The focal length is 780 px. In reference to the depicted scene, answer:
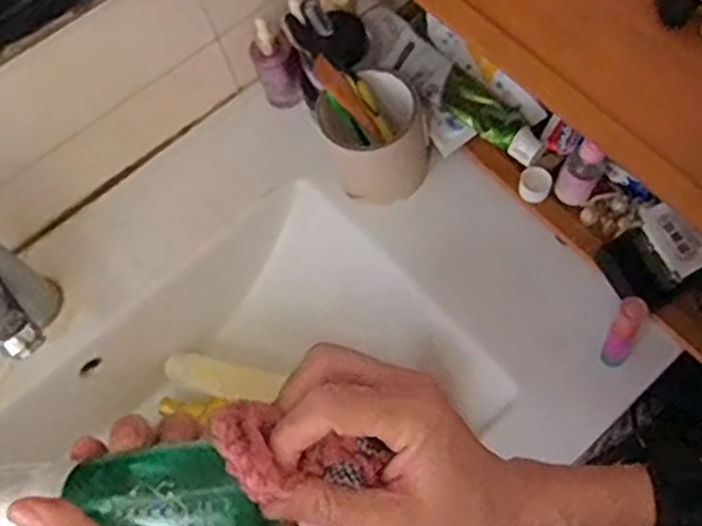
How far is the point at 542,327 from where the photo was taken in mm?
637

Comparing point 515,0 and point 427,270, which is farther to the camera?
point 427,270

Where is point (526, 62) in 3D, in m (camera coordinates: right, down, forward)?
(0.124, -0.141, 0.534)

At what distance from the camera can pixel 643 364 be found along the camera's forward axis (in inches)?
23.78

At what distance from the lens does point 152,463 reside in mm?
348

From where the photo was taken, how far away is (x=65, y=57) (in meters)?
0.640

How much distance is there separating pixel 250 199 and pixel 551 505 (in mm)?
439

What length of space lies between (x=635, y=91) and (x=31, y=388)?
0.535m

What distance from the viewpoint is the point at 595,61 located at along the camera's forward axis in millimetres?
524

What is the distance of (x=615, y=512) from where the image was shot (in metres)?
0.352

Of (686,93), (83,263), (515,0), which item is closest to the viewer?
(686,93)

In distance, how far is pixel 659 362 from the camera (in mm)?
601

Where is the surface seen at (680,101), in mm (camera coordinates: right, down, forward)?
(223, -109, 503)

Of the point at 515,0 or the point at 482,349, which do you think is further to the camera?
the point at 482,349

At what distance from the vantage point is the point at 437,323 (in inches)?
26.20

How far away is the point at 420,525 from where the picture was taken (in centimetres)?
34.0

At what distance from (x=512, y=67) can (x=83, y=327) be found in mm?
429

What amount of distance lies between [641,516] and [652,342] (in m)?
0.280

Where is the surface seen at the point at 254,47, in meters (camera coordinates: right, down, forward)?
(-0.083, -0.190, 0.698)

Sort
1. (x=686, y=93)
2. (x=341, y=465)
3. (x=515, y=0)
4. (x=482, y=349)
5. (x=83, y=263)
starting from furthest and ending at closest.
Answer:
(x=83, y=263), (x=482, y=349), (x=515, y=0), (x=686, y=93), (x=341, y=465)

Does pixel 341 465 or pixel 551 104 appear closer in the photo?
pixel 341 465

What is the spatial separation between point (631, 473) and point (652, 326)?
26.7cm

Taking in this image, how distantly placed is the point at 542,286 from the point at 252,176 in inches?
10.92
